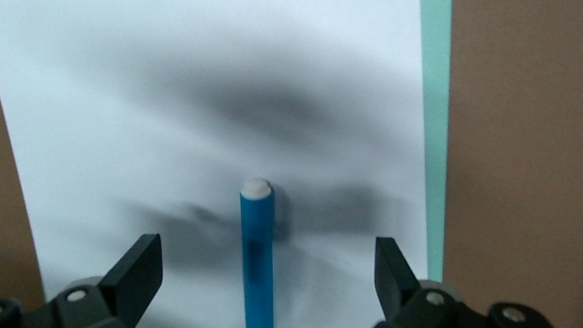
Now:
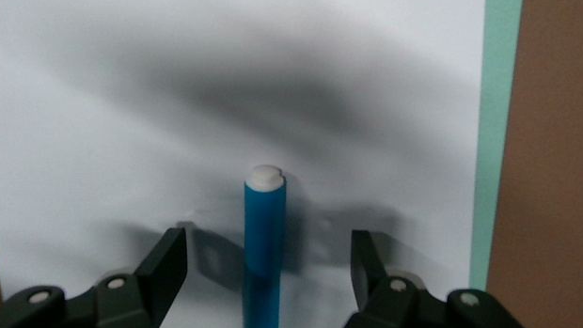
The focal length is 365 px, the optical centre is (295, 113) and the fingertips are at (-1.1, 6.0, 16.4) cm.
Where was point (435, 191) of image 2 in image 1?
[395, 172]
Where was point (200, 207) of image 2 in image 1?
[203, 190]
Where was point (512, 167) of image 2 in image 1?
[456, 148]
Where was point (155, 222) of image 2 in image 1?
[165, 204]
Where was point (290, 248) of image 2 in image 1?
[278, 224]
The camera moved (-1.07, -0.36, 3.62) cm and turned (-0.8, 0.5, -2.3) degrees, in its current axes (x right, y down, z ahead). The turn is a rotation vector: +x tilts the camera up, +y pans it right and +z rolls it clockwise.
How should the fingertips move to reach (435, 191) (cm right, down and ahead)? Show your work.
Match in image 1: (395, 172)
Lens distortion: small
With the camera's turn undone = (395, 172) rotated by (0.8, -0.5, 2.3) degrees = (389, 171)
Disparity in x = 389 - 435 = -46 px
Pixels from centre = 389 - 295 = 94 px
Depth = (focal length * move right - pixels from centre * move ahead) / disparity = (365 * (-1.07) - 94 * 3.62) / (-46) = (-390.55 - 340.28) / (-46) = -730.83 / (-46) = 15.9 cm
Right of the camera = (x - centre x) * depth / focal length = (435 - 295) * 15.9 / 365 = 6.1 cm
Down from the camera = (y - centre y) * depth / focal length = (191 - 113) * 15.9 / 365 = 3.4 cm
Offset = (right, down, depth) - fingertips = (6.1, 3.4, 15.9) - (-1.1, 6.0, 16.4) = (7.2, -2.6, -0.5) cm
Between the fingers? no
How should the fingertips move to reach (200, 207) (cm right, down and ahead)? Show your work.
Match in image 1: (203, 190)
Lens distortion: small
With the camera's turn undone = (203, 190) rotated by (0.8, -0.5, 2.3) degrees = (197, 181)
Disparity in y = 181 - 207 = -26 px
Pixels from centre = 181 - 113 = 68 px
Depth = (focal length * move down - pixels from centre * move ahead) / disparity = (365 * (-0.36) - 68 * 3.62) / (-26) = (-131.4 - 246.16) / (-26) = -377.56 / (-26) = 14.5 cm
Right of the camera = (x - centre x) * depth / focal length = (200 - 295) * 14.5 / 365 = -3.8 cm
Down from the camera = (y - centre y) * depth / focal length = (207 - 113) * 14.5 / 365 = 3.7 cm
Offset = (right, down, depth) - fingertips = (-3.8, 3.7, 14.5) - (-1.1, 6.0, 16.4) = (-2.7, -2.3, -1.9) cm
Between the fingers? no
